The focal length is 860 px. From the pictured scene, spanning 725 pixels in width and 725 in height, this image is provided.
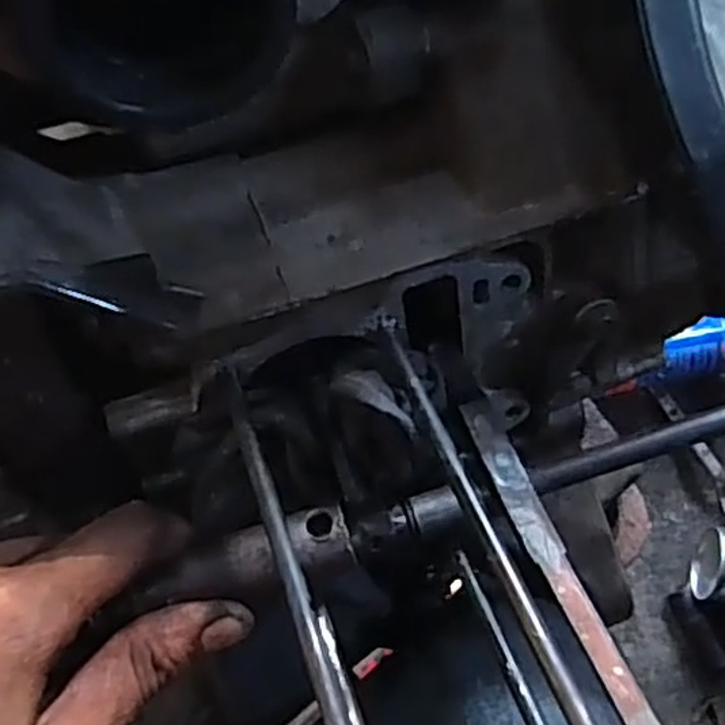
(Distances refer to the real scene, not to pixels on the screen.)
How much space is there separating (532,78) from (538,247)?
1.89 inches

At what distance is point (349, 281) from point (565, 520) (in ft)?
0.49

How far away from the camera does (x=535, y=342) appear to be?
0.30 metres

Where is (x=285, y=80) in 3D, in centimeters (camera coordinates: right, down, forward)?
(-2.1, -8.0, 26.5)

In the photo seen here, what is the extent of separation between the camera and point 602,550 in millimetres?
341

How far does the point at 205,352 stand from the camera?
0.848 ft

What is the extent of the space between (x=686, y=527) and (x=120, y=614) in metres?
0.62

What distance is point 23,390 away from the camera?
10.88 inches

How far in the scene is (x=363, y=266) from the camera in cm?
26.3

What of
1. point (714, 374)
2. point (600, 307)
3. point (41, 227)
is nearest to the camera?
point (41, 227)

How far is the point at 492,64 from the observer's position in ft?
0.84

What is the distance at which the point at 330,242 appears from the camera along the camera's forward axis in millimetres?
270

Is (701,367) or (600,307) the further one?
(701,367)

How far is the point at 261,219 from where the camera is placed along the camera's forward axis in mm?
274

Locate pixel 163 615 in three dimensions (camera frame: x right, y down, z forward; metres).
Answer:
(-0.057, 0.073, 0.245)

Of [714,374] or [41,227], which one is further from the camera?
[714,374]

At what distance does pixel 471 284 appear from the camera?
27.2 centimetres

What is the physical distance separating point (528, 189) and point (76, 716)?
199 mm

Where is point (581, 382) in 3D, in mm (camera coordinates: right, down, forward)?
(84, 8, 323)

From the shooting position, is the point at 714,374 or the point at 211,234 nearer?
the point at 211,234

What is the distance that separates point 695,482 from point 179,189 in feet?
2.01

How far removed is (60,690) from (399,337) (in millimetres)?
141

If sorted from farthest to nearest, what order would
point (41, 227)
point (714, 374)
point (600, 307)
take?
point (714, 374), point (600, 307), point (41, 227)
